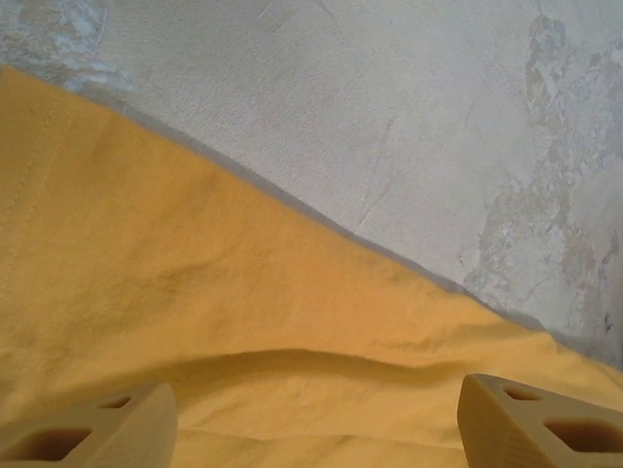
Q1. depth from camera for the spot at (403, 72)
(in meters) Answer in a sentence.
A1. Looking through the camera, the spot at (403, 72) is about 0.242 m away.

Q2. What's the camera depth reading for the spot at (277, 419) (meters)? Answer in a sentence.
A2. From the lens, the spot at (277, 419) is about 0.204 m away.

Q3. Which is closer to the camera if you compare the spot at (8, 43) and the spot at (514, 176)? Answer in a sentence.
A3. Comparing the spot at (8, 43) with the spot at (514, 176), the nearer to the camera is the spot at (8, 43).

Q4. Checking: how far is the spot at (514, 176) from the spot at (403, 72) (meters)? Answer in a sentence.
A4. distance from the spot at (514, 176) to the spot at (403, 72) is roughly 0.142 m

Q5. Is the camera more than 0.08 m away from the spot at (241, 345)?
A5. Yes.

